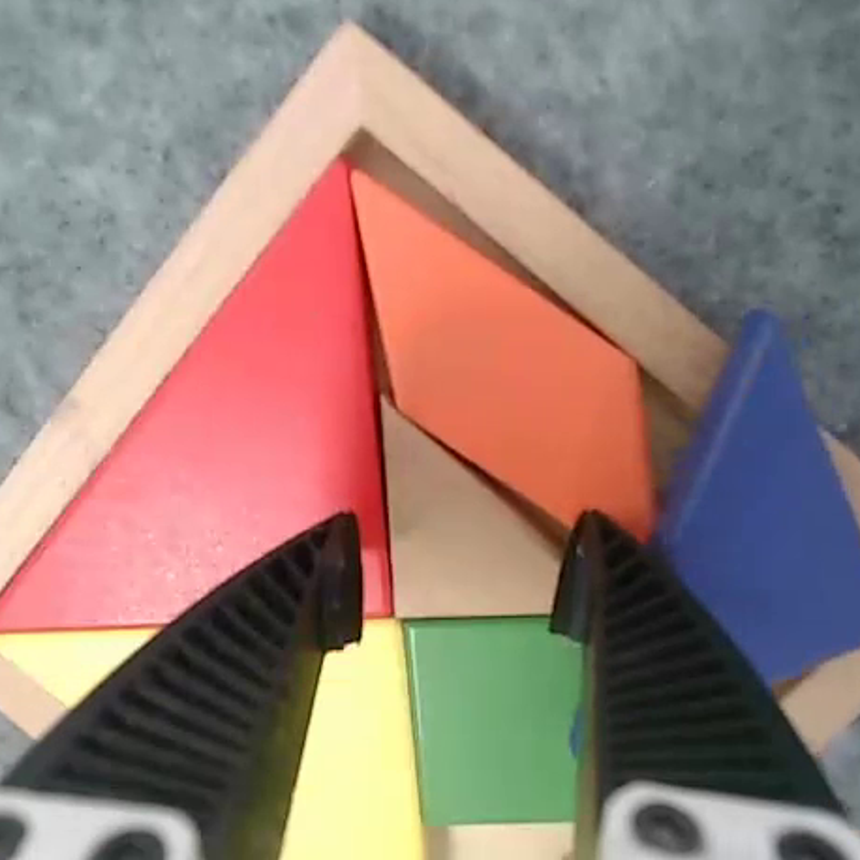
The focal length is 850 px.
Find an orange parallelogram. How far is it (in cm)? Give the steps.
Pixel: (496, 372)
Edge pixels: (439, 441), (544, 294)
Size in pixels = √((544 − 439)² + (441 − 294)²) = 181 px
Actual size ≈ 2.8 cm
Depth = focal length × actual size / size in pixels = 850 × 2.8 / 181 = 13.1 cm
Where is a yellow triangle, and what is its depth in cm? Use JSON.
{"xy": [355, 748], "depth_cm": 15.0}
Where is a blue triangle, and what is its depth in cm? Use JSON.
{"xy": [767, 521], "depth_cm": 12.4}
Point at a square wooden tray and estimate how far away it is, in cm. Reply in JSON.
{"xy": [168, 305], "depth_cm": 13.9}
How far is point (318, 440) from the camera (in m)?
0.139
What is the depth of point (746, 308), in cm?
13.2
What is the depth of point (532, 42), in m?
0.129
